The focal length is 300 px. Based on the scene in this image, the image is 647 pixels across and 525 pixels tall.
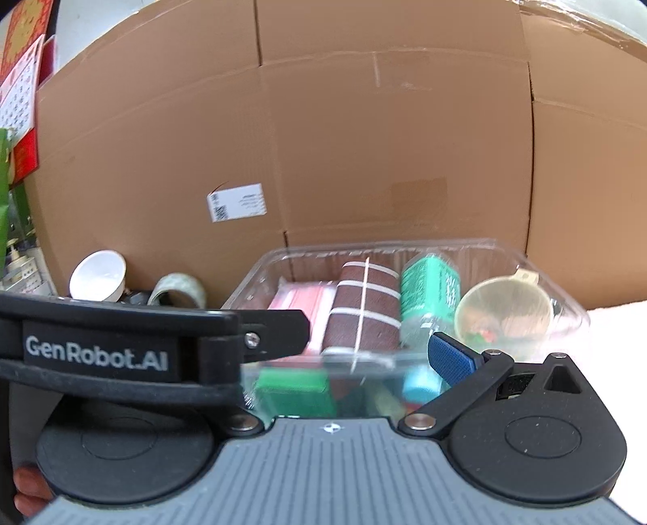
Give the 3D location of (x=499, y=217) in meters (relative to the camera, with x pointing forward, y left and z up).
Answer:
(0.345, -0.216, 0.065)

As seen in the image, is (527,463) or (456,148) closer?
(527,463)

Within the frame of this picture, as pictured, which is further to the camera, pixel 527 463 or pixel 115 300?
pixel 115 300

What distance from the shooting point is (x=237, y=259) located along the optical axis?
41.7 cm

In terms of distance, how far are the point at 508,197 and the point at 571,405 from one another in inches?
13.70

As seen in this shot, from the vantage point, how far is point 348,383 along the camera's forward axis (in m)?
0.221

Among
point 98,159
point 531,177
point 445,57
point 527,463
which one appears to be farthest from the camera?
point 98,159

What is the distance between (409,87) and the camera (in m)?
0.292

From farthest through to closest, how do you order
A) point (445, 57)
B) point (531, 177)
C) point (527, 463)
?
point (531, 177) > point (445, 57) > point (527, 463)

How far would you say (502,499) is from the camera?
0.034 meters

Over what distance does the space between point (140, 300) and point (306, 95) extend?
415mm

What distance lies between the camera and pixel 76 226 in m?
0.435

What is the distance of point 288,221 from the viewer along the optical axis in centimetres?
38.2

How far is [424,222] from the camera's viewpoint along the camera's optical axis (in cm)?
36.2

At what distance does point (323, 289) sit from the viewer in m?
0.322

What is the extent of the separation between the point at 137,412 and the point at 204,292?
421 millimetres

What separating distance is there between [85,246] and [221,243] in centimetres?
33.9

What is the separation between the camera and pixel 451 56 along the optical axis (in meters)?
0.267

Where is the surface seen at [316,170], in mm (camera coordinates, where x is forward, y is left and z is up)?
(349, 19, 117)

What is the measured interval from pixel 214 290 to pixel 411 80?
1.323ft

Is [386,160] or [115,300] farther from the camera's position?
[115,300]

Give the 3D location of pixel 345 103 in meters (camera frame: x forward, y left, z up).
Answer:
(0.310, -0.014, 0.188)

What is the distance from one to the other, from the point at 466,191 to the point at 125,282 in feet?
1.912
